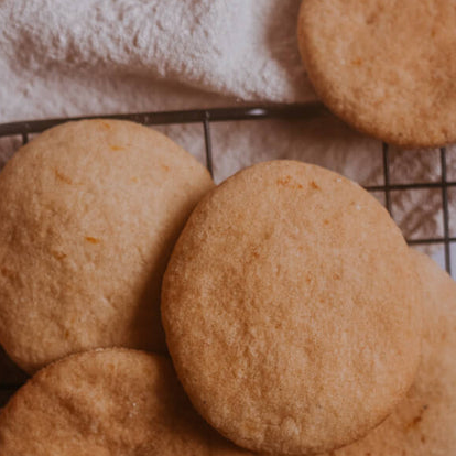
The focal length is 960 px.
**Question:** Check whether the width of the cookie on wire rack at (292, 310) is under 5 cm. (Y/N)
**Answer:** N

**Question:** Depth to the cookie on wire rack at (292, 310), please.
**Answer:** approximately 0.226 m

